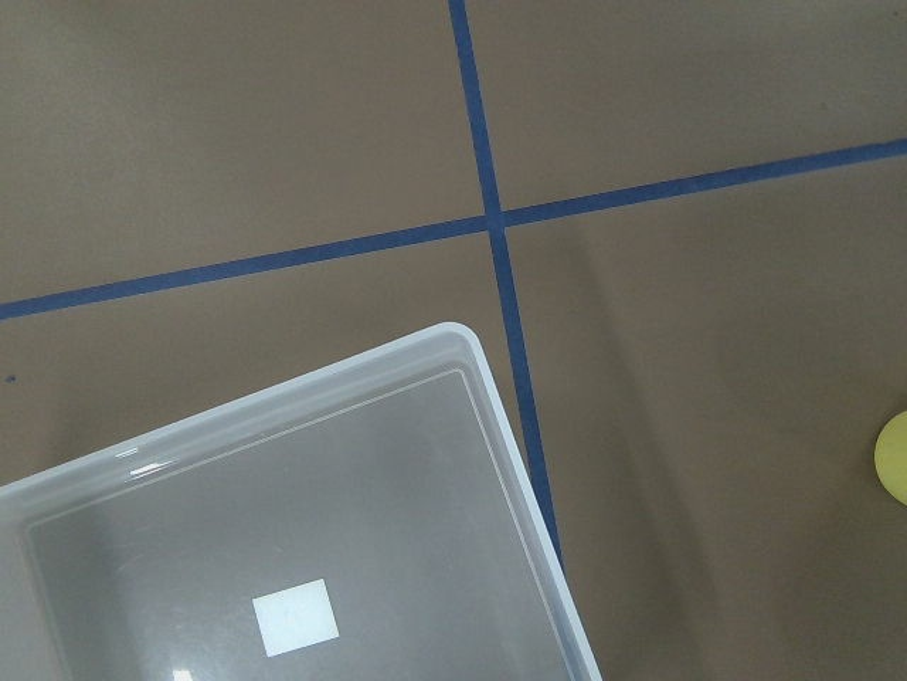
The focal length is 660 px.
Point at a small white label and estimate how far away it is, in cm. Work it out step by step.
Position in the image: (299, 619)
Edges: (260, 628), (330, 608)
Span in the image = √((330 − 260)² + (628 − 608)²) = 73 px
True span ≈ 4.3 cm
Distance = focal length × true span / span in the image = 660 × 4.3 / 73 = 38.9 cm
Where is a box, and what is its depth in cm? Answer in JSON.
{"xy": [475, 427], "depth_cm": 38.8}
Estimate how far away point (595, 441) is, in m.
0.39
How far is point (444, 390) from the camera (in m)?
0.39
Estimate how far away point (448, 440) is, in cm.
38.8
